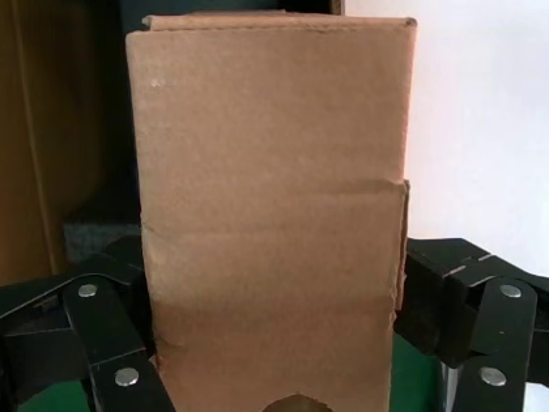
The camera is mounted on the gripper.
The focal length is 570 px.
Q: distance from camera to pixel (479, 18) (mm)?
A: Its depth is about 499 mm.
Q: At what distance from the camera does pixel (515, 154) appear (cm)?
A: Its depth is about 53.8 cm.
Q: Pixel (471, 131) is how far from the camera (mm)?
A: I'd say 534 mm.
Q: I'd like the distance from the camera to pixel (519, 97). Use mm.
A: It's roughly 519 mm from the lens.
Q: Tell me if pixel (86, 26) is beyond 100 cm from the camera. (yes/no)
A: No
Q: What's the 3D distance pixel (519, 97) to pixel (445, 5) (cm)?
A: approx 10.7 cm
